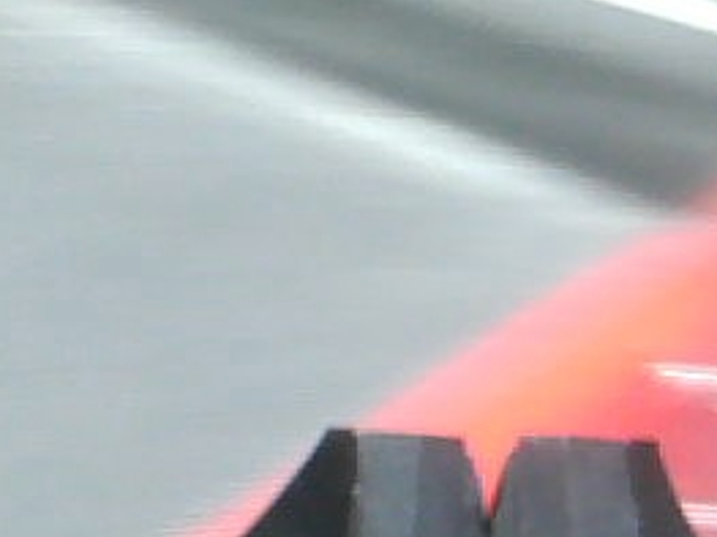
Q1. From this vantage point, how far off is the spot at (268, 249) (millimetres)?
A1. 476 mm

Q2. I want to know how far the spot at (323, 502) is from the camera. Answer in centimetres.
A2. 10.6 cm

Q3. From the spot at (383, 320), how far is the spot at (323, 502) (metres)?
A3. 0.326 m

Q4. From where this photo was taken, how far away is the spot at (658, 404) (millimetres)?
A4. 404 mm

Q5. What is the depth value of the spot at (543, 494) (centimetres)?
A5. 10.8 cm

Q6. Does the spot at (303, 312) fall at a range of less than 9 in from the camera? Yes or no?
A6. no

